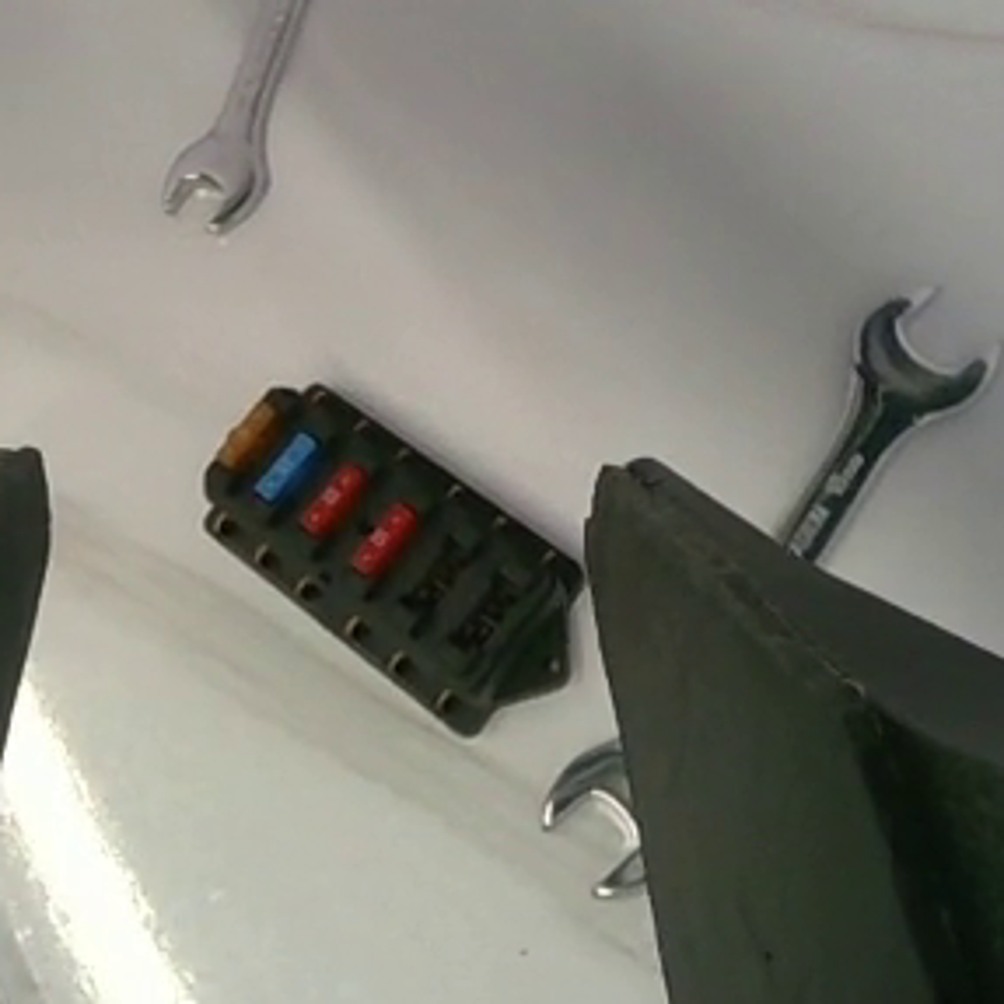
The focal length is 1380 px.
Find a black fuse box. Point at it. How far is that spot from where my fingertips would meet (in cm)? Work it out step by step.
Where the fingertips would meet: at (289, 484), depth ≈ 14.9 cm
Black fuse box: at (390, 550), depth ≈ 33.6 cm
Ahead = object depth - fingertip depth = 33.6 - 14.9 = 18.7 cm
Right of the fingertips ≈ 1.7 cm
Down from the fingertips ≈ 3.9 cm
Straight-line distance = √(ahead² + right² + down²) = √(18.7² + 1.7² + 3.9²) = 19.2 cm
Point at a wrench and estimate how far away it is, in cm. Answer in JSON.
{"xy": [229, 166], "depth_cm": 43.1}
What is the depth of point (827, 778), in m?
0.08
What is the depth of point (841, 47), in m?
0.39
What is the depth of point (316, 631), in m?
0.37
